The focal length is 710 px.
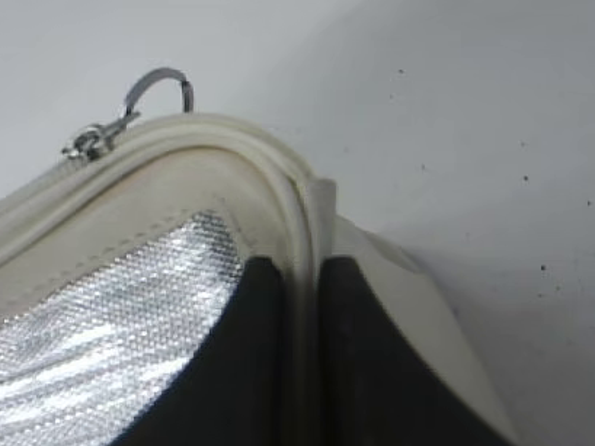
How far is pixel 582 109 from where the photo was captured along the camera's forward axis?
7.73 inches

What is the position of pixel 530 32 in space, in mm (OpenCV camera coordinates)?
(68, -56, 206)

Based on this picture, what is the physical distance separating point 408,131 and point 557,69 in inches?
1.83

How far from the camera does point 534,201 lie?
0.20 m

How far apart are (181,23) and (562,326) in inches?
6.61

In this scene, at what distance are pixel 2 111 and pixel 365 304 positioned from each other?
9.48 inches

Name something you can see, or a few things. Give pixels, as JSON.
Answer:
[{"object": "pull ring", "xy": [156, 89]}]

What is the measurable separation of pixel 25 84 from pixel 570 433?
0.24 m

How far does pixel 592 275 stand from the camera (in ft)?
0.64

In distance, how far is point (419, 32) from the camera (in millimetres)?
221

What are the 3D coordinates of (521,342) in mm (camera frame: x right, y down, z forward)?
(63, 33, 202)

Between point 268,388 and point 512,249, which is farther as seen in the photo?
point 512,249

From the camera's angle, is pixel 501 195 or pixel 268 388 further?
pixel 501 195

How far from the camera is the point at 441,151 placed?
0.698ft

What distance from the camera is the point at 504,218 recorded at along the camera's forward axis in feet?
0.68

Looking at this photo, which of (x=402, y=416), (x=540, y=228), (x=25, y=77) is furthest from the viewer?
(x=25, y=77)

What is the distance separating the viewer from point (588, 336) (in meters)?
0.19

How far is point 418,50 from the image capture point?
220 mm
